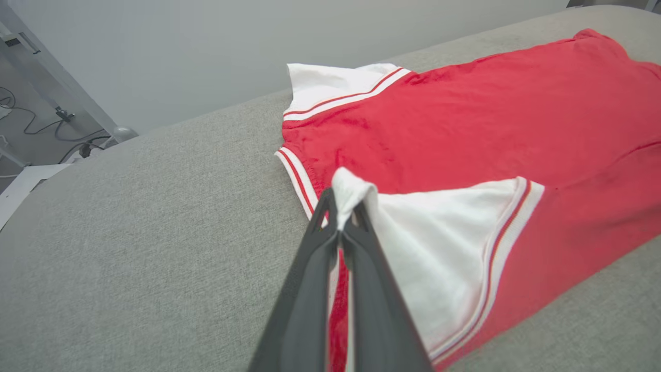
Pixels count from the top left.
How much depth separates the pale wall seen at (181, 51) from the point at (115, 136)? Tell me briefly.
Roughly 0.084 meters farther from the camera.
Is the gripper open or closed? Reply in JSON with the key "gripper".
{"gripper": "closed"}
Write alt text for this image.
Gripper pinching red and white cloth on a grey surface.
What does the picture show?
A dark gripper is at a red and white piece of fabric that lies on a grey textured surface, with a pale wall behind.
